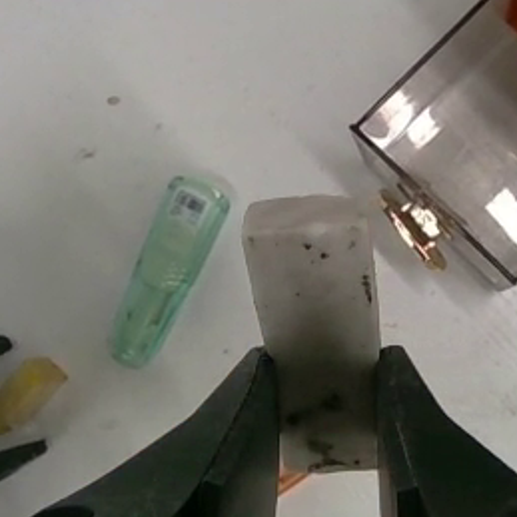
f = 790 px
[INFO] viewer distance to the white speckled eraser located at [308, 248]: 12.9 cm
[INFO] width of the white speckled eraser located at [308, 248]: 2.0 cm
